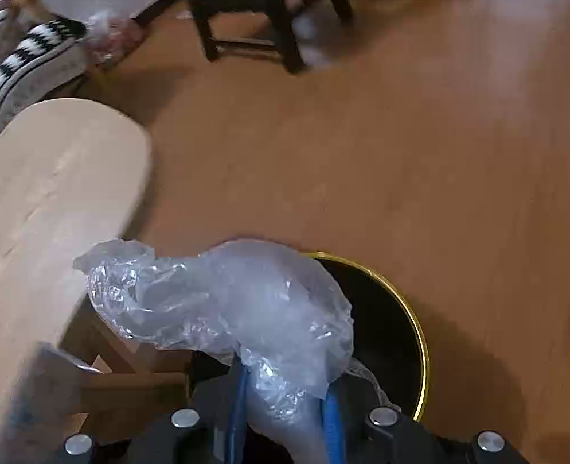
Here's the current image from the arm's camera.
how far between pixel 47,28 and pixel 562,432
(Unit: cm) 153.8cm
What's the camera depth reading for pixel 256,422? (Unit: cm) 9.1cm
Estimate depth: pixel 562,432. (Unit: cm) 35.6cm
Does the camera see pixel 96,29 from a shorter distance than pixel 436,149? nope
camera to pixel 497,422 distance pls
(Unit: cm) 40.9cm
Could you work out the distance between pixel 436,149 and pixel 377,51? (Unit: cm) 41.9cm
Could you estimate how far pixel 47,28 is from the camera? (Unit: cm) 75.3cm
